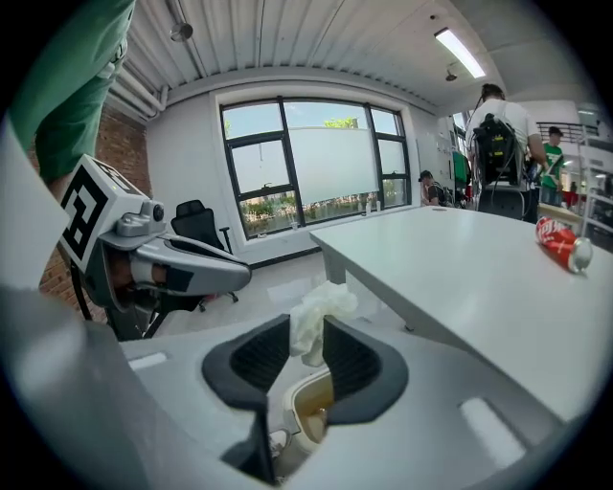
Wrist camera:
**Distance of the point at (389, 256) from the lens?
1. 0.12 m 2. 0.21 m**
2.

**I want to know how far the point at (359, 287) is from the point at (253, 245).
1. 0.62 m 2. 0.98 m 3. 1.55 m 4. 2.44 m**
3.

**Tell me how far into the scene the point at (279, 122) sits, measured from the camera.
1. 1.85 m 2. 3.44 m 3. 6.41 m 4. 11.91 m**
1.

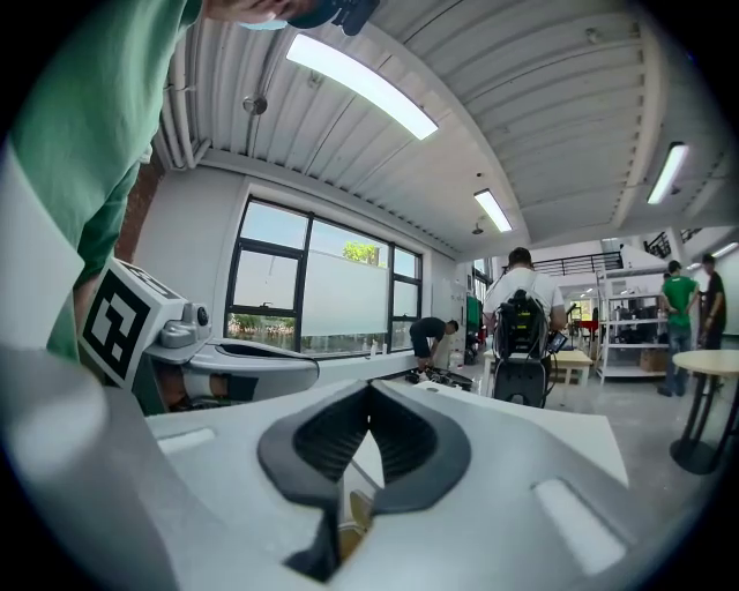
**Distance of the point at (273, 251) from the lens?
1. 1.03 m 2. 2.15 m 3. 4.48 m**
2.

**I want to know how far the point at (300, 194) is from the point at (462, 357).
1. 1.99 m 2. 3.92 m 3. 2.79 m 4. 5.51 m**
2.

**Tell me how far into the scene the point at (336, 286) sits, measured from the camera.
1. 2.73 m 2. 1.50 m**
1.

